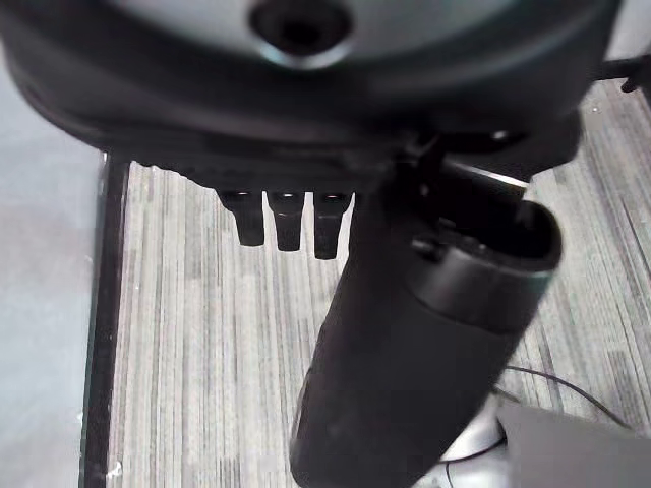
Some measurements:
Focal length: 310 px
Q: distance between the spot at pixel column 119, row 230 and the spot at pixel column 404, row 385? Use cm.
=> That's roughly 83.8 cm.
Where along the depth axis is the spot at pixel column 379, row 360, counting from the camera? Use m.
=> Roughly 0.074 m from the viewpoint.
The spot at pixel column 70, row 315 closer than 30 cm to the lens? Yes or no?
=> No.
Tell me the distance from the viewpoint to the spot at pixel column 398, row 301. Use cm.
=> Close to 6.5 cm.
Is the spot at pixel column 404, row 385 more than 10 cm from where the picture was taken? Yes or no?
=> No.
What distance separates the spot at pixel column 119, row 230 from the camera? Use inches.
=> Looks like 28.8 in.
